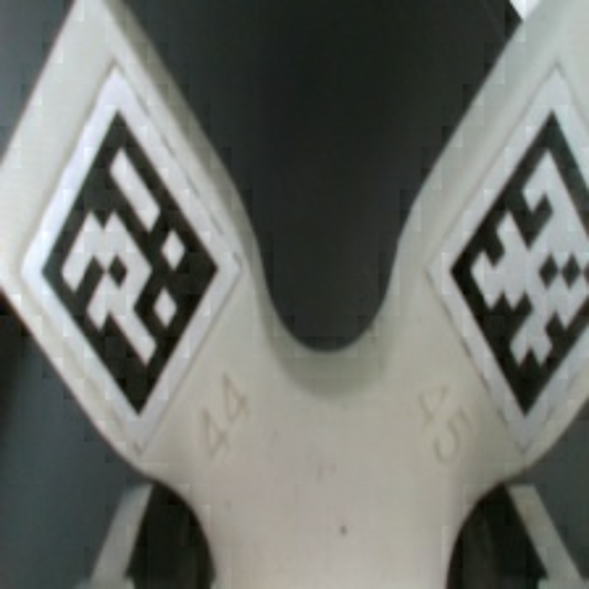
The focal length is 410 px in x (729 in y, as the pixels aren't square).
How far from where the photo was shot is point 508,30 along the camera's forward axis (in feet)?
0.47

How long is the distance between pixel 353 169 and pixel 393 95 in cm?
2.0

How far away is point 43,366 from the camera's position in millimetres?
170

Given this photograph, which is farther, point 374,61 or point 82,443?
point 82,443

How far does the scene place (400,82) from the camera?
146 mm

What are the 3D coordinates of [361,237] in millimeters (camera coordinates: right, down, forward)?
(24, -11, 156)

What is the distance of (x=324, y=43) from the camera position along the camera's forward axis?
0.14 metres

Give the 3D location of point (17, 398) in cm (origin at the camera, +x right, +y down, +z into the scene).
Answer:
(-11.7, 2.5, 17.2)

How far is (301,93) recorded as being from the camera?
147 mm

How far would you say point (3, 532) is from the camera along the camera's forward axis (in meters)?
0.18

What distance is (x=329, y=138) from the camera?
0.491 feet

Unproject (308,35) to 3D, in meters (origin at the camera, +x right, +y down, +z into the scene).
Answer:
(0.004, -0.049, 0.144)

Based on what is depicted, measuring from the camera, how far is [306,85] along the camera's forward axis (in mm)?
147

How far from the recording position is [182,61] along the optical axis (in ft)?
0.48

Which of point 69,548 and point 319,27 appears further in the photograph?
point 69,548

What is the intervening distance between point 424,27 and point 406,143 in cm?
2.2

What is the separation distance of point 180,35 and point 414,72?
0.08 m

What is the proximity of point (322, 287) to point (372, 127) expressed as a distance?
3.9cm

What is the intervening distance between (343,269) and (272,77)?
0.157ft

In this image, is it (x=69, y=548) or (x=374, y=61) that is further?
(x=69, y=548)

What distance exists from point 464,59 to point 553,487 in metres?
0.11
